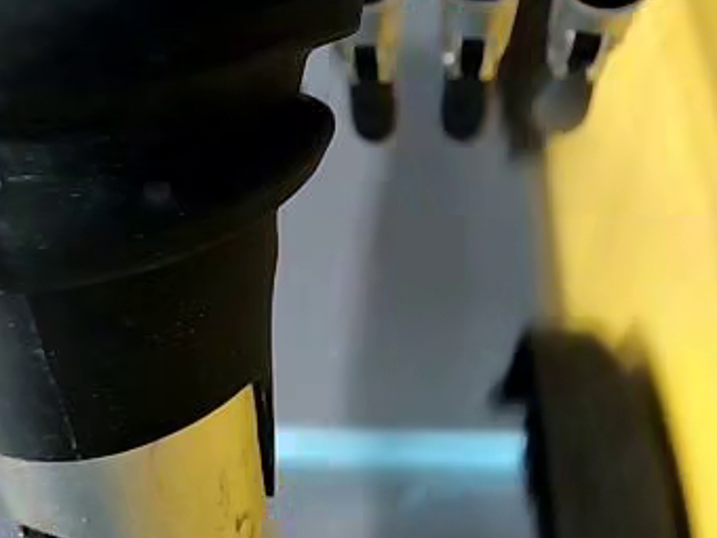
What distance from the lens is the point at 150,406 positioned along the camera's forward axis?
7.4 centimetres

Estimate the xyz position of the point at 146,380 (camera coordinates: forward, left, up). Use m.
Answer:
(0.071, 0.023, -0.012)

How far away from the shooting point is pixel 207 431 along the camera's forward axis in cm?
8.0

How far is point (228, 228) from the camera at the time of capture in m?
0.063

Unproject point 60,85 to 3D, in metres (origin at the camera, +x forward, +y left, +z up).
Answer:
(0.049, 0.023, 0.014)

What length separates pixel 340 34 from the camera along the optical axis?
66mm

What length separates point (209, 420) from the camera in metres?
0.080

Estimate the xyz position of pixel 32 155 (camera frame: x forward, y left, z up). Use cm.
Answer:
(5.4, 2.8, 1.0)

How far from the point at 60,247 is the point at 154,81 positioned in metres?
0.017

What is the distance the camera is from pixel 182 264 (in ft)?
0.210

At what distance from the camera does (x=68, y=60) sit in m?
0.048

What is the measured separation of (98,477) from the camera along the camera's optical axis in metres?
0.078

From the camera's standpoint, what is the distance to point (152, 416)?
75 millimetres
